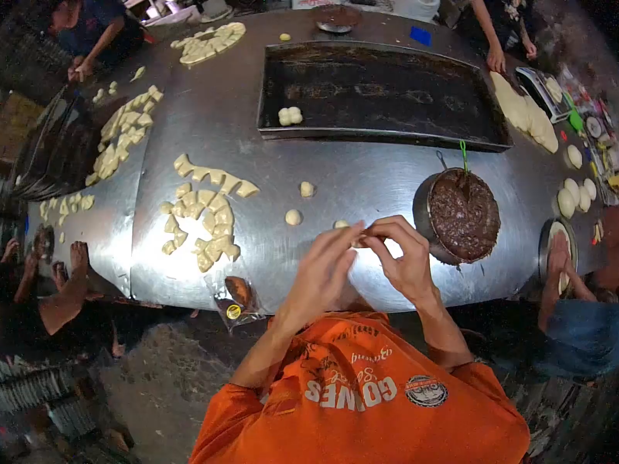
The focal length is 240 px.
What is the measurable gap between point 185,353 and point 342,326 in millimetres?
1464

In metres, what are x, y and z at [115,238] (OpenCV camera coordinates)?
(-0.628, 0.016, 0.582)

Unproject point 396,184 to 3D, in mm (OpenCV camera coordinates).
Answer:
(228, -124, 585)

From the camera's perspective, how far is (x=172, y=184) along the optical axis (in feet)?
1.945

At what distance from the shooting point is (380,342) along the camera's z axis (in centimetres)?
34.7

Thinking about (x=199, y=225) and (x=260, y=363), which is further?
(x=199, y=225)

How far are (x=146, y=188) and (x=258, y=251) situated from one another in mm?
419

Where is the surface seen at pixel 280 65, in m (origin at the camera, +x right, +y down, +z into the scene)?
(-0.086, -0.535, 0.623)

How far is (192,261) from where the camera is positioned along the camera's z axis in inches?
21.92

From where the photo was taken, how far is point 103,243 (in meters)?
0.583

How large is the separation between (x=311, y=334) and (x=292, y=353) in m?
0.052

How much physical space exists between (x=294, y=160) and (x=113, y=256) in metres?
0.648

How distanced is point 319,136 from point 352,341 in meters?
0.505

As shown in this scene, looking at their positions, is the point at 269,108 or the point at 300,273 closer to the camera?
the point at 300,273

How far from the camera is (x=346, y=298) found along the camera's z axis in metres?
0.560

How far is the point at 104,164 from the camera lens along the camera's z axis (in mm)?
611

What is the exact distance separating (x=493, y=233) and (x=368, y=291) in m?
0.396

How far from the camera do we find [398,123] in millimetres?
606

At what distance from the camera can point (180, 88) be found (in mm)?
659

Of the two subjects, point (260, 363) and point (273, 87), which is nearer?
point (260, 363)

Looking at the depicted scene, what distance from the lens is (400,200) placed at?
57.9 cm
